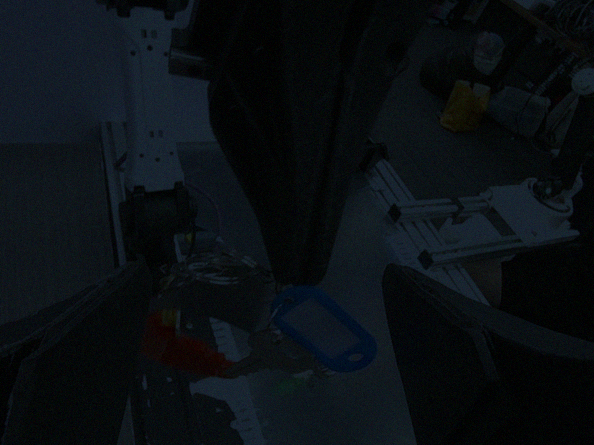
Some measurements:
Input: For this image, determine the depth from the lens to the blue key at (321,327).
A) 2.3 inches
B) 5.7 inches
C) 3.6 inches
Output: B) 5.7 inches
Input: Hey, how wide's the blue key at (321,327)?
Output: 0.8 inches
